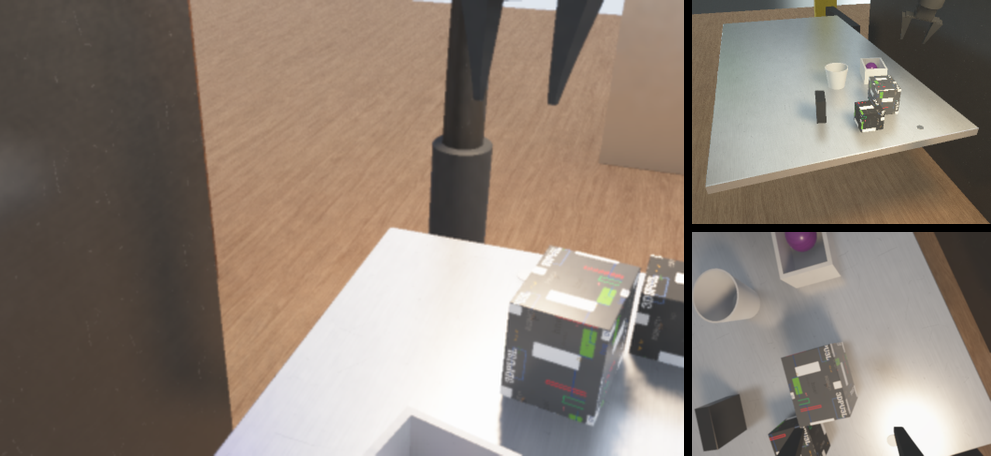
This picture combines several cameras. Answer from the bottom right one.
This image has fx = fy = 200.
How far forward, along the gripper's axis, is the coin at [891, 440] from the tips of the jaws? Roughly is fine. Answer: Around 17 cm to go.
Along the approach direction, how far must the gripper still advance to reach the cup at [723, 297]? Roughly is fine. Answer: The cup at [723, 297] is 29 cm ahead.
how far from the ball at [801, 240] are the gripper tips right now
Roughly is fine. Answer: Something like 32 cm.
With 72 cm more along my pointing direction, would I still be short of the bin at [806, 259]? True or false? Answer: false
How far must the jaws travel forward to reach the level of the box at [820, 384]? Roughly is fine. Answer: About 14 cm along the axis.
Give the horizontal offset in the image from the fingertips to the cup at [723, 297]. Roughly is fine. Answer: It comes to 24 cm to the left.
